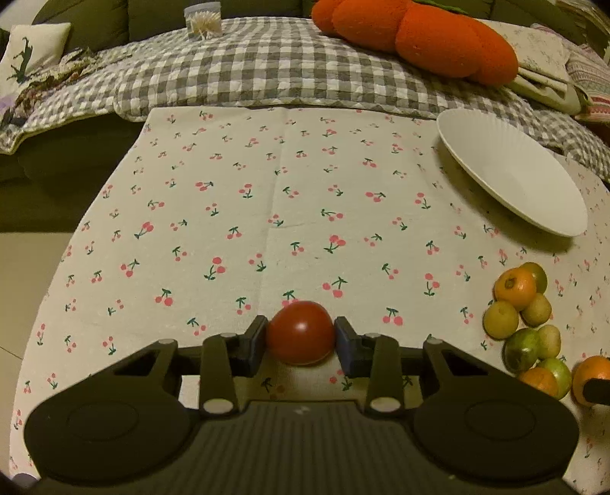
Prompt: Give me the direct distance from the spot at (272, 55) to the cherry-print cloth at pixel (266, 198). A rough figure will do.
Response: ~236 mm

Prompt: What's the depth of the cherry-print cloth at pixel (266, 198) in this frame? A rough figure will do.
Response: ~235 mm

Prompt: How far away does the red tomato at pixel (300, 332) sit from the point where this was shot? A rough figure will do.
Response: ~134 mm

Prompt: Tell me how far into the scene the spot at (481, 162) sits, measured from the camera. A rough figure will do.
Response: ~275 mm

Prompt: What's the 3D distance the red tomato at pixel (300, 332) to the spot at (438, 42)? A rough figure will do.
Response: ~387 mm

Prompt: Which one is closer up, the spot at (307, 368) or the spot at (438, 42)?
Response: the spot at (307, 368)

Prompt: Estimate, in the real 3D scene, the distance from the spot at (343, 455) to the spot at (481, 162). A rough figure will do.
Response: ~344 mm

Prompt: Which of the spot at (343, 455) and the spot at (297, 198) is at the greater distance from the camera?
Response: the spot at (297, 198)

